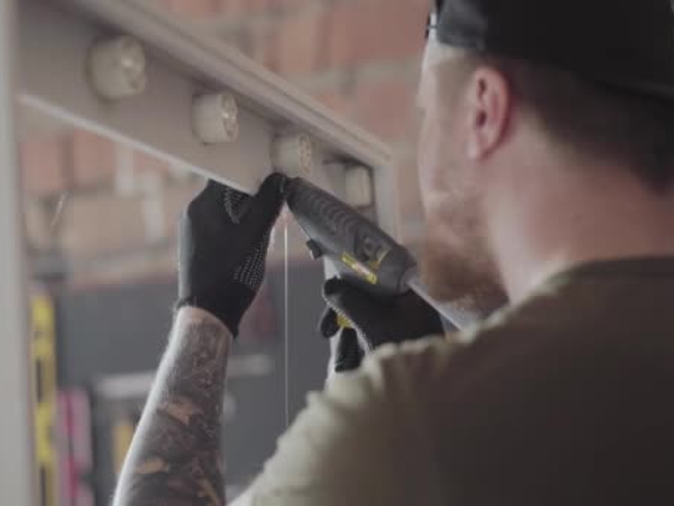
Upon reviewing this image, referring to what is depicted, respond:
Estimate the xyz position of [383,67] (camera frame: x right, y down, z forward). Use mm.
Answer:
(89, -354, 1996)

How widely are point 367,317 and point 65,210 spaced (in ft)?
4.47

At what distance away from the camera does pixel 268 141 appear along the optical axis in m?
0.95

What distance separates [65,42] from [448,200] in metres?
0.30

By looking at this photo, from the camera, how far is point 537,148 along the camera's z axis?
0.71 meters

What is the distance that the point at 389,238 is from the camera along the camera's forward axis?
924 millimetres

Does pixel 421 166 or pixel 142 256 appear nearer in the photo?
pixel 421 166

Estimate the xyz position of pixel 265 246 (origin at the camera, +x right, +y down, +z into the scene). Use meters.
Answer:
(-0.07, -0.01, 0.97)

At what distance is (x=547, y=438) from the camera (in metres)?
0.57

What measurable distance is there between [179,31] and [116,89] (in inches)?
3.1

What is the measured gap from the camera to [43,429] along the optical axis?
203 centimetres

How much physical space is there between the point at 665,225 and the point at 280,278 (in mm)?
1259

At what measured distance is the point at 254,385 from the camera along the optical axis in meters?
1.90

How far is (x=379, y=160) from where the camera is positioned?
115cm

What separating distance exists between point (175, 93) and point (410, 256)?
26cm

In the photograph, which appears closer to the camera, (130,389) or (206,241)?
(206,241)

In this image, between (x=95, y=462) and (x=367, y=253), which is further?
(x=95, y=462)

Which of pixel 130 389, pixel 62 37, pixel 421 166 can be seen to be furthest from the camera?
pixel 130 389

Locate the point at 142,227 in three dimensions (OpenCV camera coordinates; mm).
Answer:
(-401, -53, 2157)

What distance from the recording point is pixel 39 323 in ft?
6.73

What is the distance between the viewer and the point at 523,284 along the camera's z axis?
2.35ft

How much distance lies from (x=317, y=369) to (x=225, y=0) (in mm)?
895

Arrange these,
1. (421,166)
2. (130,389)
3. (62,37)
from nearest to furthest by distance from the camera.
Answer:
(62,37) < (421,166) < (130,389)
